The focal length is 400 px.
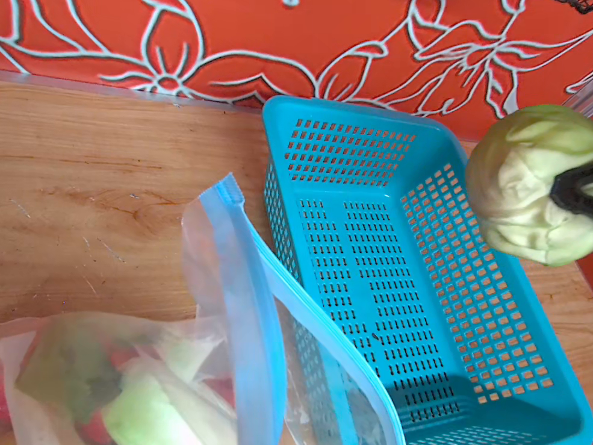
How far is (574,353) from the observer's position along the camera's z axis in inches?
22.88

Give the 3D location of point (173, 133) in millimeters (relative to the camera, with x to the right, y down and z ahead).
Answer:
(-148, -98, 478)

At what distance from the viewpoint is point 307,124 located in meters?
0.450

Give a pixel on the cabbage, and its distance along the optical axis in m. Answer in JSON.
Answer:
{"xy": [516, 180], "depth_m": 0.277}

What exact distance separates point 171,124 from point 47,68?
15.1 centimetres

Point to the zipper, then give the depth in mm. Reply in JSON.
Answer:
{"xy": [256, 330], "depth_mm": 80}

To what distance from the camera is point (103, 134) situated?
1.431ft

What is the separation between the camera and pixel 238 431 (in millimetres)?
82

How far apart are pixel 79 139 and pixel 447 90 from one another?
54.0cm

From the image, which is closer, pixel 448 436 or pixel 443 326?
pixel 448 436

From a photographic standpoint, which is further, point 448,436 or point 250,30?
point 250,30

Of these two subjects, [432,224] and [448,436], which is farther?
[432,224]

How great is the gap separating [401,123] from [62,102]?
38.5cm

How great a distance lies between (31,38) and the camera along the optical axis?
1.395 feet

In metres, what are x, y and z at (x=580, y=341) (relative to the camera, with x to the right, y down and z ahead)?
(0.397, 0.160, 0.598)

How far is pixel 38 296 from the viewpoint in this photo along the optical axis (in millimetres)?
327

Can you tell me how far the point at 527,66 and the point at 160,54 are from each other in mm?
552

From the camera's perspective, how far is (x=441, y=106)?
27.34 inches

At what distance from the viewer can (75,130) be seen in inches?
16.68
